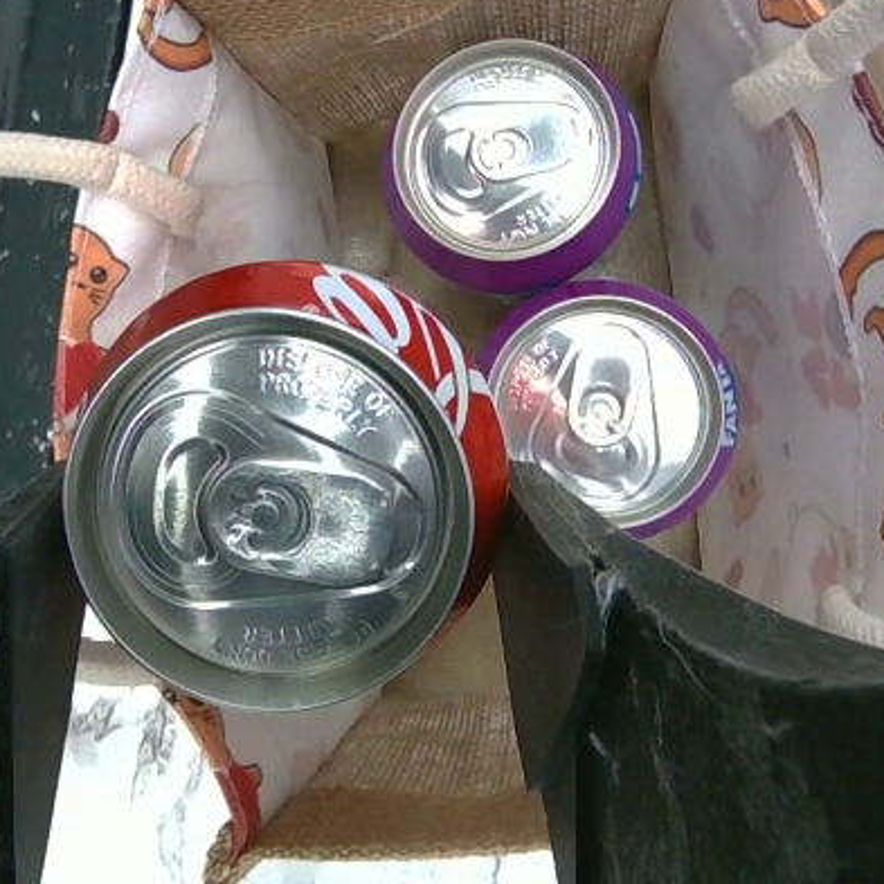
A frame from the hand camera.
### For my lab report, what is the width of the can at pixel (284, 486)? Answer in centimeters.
Approximately 5.8 centimeters.

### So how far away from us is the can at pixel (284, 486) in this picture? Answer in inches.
About 4.5 inches from the camera.

